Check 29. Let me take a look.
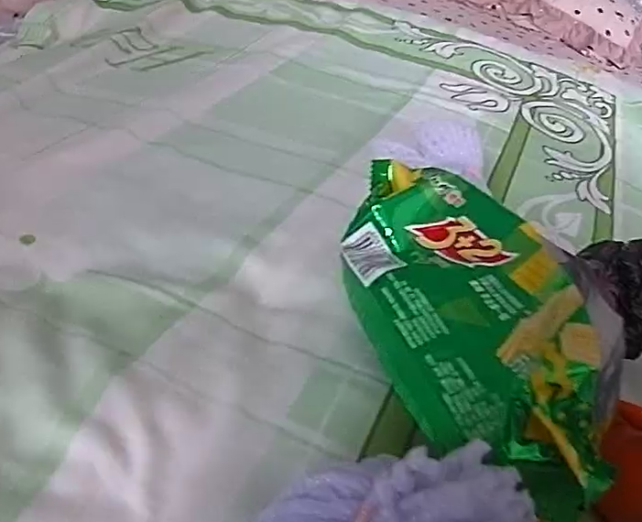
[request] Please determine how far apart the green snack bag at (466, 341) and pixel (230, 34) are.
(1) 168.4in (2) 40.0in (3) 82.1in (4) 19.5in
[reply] 4
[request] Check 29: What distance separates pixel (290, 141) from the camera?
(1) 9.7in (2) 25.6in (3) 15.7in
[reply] 3
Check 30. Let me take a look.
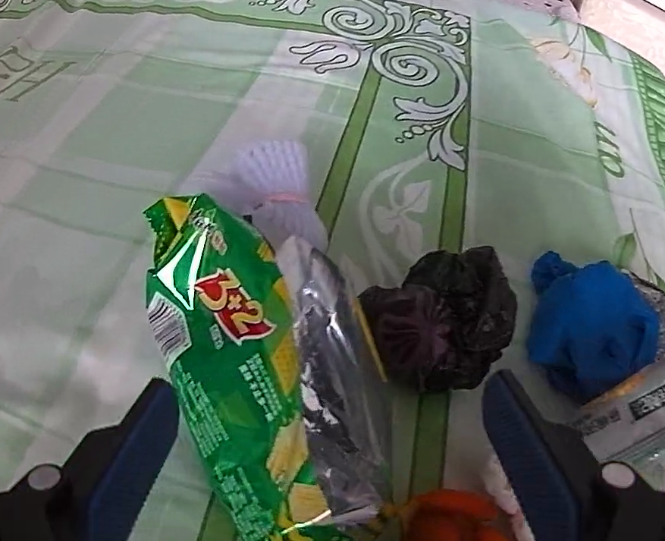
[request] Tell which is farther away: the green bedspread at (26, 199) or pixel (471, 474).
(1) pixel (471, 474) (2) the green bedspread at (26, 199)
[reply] 2
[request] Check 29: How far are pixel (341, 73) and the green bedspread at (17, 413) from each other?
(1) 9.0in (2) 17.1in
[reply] 2
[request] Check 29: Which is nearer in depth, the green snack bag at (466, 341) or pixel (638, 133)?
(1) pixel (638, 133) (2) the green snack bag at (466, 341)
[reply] 2
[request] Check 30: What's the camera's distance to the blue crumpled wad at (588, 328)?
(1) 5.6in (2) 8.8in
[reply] 2
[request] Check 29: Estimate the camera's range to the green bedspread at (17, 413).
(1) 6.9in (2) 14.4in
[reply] 1
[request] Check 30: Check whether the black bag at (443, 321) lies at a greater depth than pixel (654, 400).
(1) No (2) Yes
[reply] 2
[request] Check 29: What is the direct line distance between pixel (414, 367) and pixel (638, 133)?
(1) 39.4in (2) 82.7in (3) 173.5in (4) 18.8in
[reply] 4
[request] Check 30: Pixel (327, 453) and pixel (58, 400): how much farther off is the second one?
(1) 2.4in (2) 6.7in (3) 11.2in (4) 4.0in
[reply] 1
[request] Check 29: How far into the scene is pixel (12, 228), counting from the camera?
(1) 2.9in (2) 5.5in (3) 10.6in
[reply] 3
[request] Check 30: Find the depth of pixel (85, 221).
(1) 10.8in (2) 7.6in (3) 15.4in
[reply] 1
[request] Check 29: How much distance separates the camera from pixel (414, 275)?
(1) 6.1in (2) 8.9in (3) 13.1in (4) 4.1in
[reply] 2
